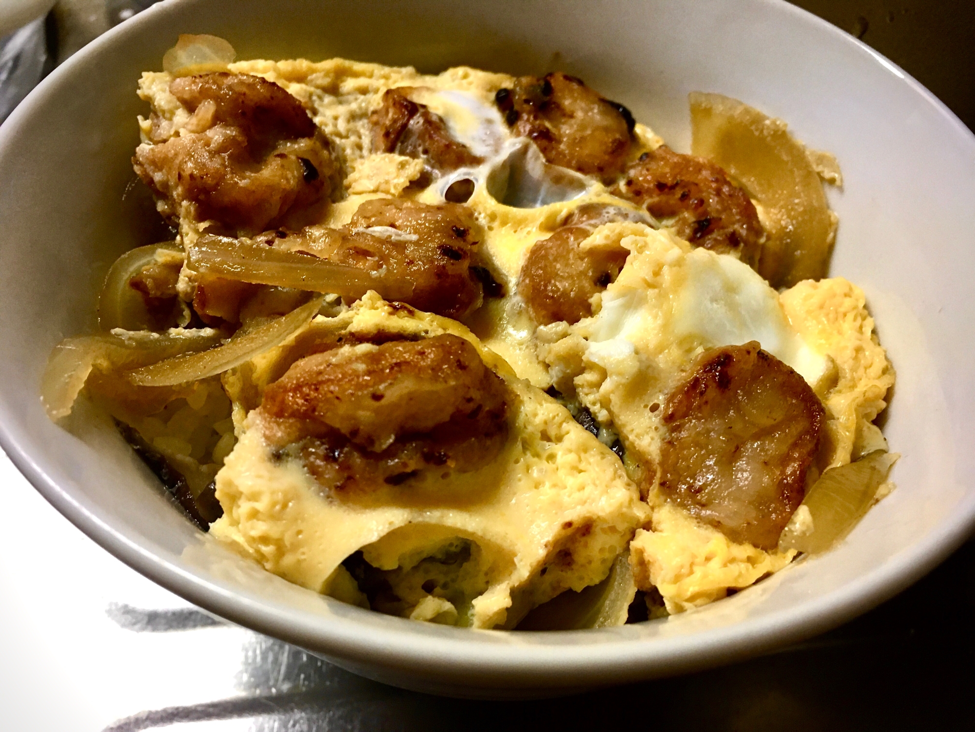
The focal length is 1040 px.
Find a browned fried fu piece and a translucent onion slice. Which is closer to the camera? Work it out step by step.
Browned fried fu piece: pixel (389, 411), depth ≈ 16.7 cm
Translucent onion slice: pixel (287, 269), depth ≈ 18.9 cm
Comparison: 16.7 < 18.9
Answer: browned fried fu piece
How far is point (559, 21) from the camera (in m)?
0.259
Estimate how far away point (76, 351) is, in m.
0.179
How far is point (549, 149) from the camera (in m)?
0.237
